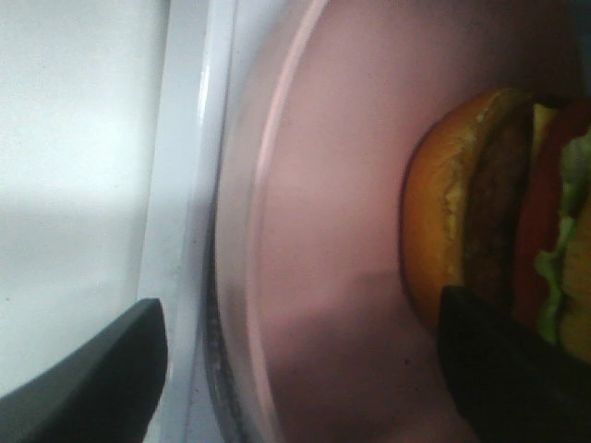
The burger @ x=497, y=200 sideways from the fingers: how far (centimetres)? Roughly 6.6 centimetres right.
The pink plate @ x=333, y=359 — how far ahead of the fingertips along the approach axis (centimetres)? 2.7 centimetres.
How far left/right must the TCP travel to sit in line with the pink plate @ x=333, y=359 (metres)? 0.013 metres right or so.
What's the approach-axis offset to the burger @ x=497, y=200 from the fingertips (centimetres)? 4.0 centimetres.
